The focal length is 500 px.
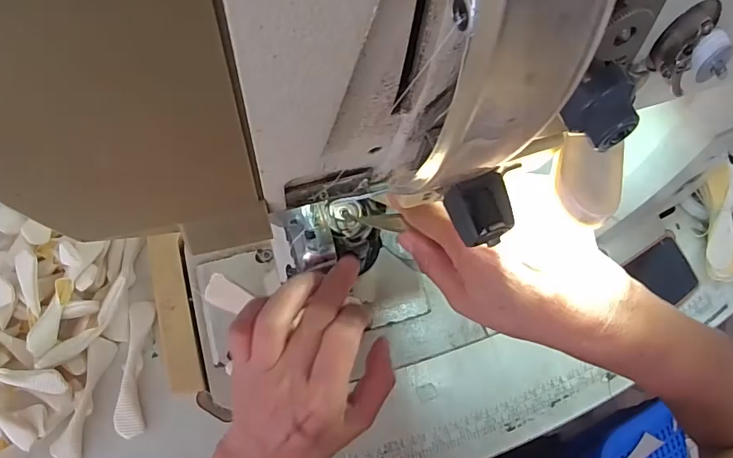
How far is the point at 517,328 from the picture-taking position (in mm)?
235

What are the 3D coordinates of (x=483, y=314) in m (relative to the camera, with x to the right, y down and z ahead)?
(0.059, 0.043, 0.243)

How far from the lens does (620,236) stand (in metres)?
0.506

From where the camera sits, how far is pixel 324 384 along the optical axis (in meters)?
0.244

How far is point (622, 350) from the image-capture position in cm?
22.2

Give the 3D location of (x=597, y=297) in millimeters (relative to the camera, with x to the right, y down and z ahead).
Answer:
(115, 36, 226)

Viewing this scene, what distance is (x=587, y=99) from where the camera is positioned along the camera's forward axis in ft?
0.361

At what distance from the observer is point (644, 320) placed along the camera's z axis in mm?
226

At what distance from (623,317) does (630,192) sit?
0.644 ft

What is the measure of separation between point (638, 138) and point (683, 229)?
274 millimetres

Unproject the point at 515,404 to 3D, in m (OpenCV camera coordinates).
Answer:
(0.141, 0.160, 0.423)

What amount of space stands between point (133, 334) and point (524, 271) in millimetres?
348

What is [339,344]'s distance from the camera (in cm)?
24.7

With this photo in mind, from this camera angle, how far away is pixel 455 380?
0.435 metres

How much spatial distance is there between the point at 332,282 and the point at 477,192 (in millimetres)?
133

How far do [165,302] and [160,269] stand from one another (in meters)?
0.034

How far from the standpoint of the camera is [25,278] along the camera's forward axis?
37.6cm
